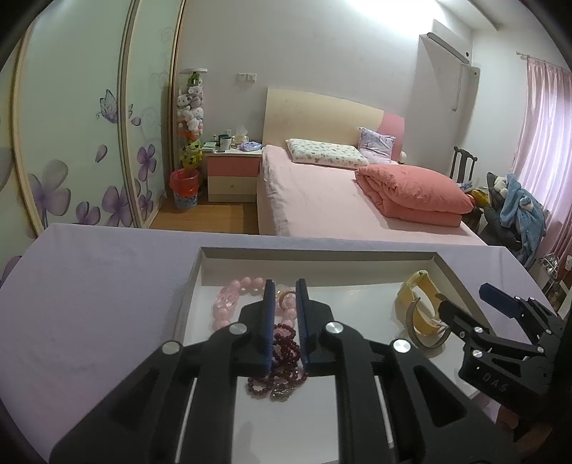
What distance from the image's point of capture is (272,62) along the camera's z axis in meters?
1.544

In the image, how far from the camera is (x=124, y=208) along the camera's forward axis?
112.3 centimetres

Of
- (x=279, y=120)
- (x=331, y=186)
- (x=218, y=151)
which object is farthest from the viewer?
(x=279, y=120)

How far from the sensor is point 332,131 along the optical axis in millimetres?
1914

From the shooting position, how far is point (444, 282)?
0.819ft

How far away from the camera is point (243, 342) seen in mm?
70

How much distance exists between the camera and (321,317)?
85 mm

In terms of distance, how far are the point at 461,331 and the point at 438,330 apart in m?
0.090

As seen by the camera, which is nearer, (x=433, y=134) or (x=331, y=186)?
(x=331, y=186)

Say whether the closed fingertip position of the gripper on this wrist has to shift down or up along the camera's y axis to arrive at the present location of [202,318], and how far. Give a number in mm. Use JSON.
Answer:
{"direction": "down", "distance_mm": 46}

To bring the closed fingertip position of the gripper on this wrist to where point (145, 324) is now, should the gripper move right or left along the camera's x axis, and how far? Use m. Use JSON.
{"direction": "left", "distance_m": 0.135}

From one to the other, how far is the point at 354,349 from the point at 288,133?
2057mm

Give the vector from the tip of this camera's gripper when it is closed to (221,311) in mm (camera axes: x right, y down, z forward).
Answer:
(-58, 37, 54)

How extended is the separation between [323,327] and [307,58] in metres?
2.225

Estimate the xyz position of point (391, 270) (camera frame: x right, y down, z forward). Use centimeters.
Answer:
(14.2, 4.9, 26.7)

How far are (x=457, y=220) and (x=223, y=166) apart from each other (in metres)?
1.817

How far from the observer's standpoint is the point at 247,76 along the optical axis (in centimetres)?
159.3

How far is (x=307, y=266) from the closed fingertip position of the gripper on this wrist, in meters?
0.120

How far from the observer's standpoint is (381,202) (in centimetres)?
118.7

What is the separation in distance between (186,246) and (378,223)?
987mm

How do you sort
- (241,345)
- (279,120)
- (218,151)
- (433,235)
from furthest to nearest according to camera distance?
1. (279,120)
2. (218,151)
3. (433,235)
4. (241,345)

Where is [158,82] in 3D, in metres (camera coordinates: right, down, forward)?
(-1.006, -1.188, 1.210)

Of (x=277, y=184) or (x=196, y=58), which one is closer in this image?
(x=277, y=184)

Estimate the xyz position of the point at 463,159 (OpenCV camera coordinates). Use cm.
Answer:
(206.8, -86.1, 181.1)

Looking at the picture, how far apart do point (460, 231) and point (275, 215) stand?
1242mm

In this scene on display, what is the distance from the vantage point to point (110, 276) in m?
0.203

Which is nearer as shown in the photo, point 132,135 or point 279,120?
point 132,135
